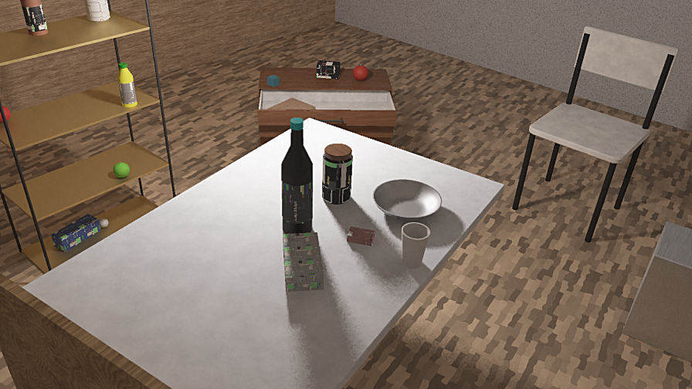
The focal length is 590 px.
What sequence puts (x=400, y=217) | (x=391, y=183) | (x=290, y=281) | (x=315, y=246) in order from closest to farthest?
(x=290, y=281)
(x=315, y=246)
(x=400, y=217)
(x=391, y=183)

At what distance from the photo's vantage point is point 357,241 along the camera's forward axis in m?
1.455

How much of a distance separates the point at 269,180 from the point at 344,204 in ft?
0.782

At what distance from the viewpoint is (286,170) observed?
137.5 cm

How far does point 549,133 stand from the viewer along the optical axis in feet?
8.919

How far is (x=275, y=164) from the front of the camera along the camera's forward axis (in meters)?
1.761

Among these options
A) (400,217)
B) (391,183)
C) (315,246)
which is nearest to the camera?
(315,246)

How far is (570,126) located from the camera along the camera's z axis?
278.8 cm

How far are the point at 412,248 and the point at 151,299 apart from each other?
22.81 inches

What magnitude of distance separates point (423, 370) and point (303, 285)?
1.003 metres

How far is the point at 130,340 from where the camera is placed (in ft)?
3.842

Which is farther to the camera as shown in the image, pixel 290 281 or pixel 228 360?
pixel 290 281

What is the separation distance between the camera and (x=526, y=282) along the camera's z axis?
2548 millimetres

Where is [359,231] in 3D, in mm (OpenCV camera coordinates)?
(33, 92, 1466)

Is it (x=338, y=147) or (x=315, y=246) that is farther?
(x=338, y=147)

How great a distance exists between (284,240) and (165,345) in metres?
0.362

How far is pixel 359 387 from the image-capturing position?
6.728 feet

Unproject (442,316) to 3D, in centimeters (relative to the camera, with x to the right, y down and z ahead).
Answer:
(38.4, 48.2, 235.7)

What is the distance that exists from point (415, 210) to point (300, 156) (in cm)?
38.7

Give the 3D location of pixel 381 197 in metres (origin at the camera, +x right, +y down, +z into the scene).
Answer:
(0.097, 0.009, 1.604)

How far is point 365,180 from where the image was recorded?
5.587 feet

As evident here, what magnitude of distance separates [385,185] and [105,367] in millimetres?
867

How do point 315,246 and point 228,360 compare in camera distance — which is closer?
point 228,360
